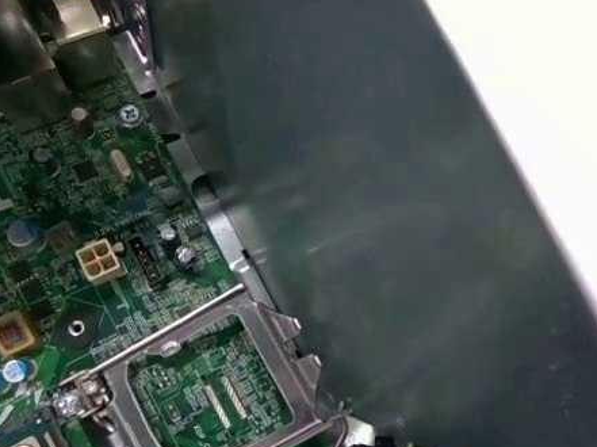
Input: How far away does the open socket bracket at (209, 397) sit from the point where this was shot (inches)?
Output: 6.7 in.
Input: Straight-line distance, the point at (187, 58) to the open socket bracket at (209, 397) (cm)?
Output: 10.2 cm.
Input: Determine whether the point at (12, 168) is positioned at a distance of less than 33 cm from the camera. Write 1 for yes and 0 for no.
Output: 1
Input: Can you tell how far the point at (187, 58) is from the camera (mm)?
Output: 141 mm.
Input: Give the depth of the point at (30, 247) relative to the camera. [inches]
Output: 6.7 in.
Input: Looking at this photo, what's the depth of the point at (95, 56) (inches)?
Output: 6.8 in.
